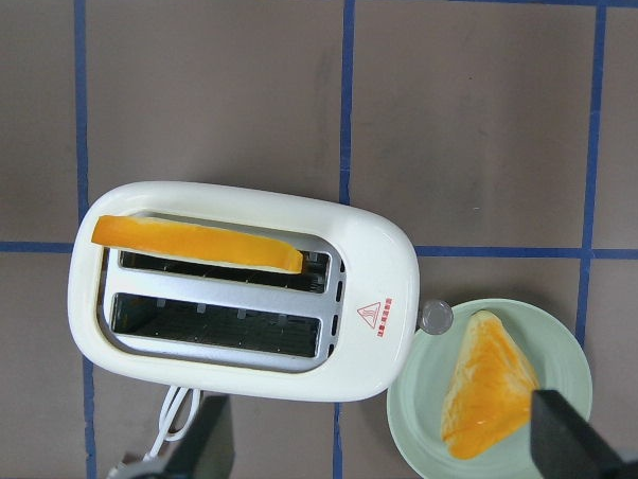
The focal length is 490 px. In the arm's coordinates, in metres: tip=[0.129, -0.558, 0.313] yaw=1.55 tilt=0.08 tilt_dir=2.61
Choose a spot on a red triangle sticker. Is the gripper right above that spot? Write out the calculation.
Red triangle sticker: pixel (371, 312)
Spot straight below the gripper: (351, 306)
Gap right in the picture ≈ 0.012 m
Gap up in the picture ≈ -0.004 m
Picture right, in the arm's axes = (cos(yaw), sin(yaw)) = (cos(1.55), sin(1.55)) = (0.021, 1.000)
Picture up, in the arm's axes = (-sin(yaw), cos(yaw)) = (-1.000, 0.021)
Move = gap right · picture right + gap up · picture up = 0.012 · (0.021, 1.000) + (-0.004) · (-1.000, 0.021) = (0.004, 0.012) m
Goal = tip + move = (0.129, -0.558) + (0.004, 0.012) = (0.133, -0.546) m
Distance to move = √(0.004² + 0.012²) = 0.013 m
Lined up (within 0.02 m)? 0.013 < 0.02, so yes
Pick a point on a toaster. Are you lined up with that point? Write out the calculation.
Toaster: pixel (323, 333)
Spot straight below the gripper: (351, 306)
Gap right in the picture ≈ -0.019 m
Gap up in the picture ≈ -0.018 m
Picture right, in the arm's axes = (cos(yaw), sin(yaw)) = (cos(1.55), sin(1.55)) = (0.021, 1.000)
Picture up, in the arm's axes = (-sin(yaw), cos(yaw)) = (-1.000, 0.021)
Move = gap right · picture right + gap up · picture up = -0.019 · (0.021, 1.000) + (-0.018) · (-1.000, 0.021) = (0.018, -0.019) m
Goal = tip + move = (0.129, -0.558) + (0.018, -0.019) = (0.147, -0.577) m
Distance to move = √(0.018² + (-0.019)²) = 0.026 m
Lined up (within 0.02 m)? 0.026 ≥ 0.02, so no
